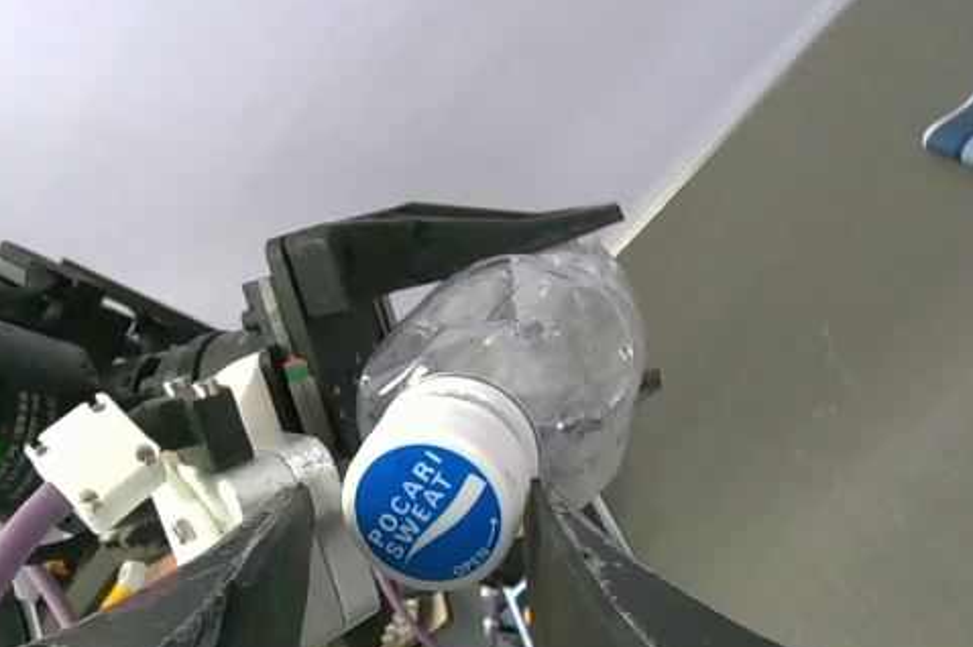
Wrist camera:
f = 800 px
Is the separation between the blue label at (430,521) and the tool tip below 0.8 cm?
No.
